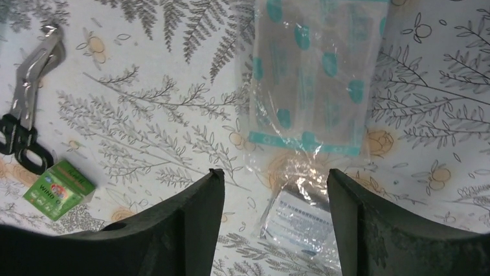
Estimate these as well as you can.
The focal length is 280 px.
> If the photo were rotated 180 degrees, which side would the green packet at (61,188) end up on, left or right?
right
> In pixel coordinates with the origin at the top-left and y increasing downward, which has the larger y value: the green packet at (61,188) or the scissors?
the green packet
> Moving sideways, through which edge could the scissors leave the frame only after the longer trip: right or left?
right
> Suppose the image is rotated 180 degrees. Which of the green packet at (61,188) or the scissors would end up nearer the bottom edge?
the scissors
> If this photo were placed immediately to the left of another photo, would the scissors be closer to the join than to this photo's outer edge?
no
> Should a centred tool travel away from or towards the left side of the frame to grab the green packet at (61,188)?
towards
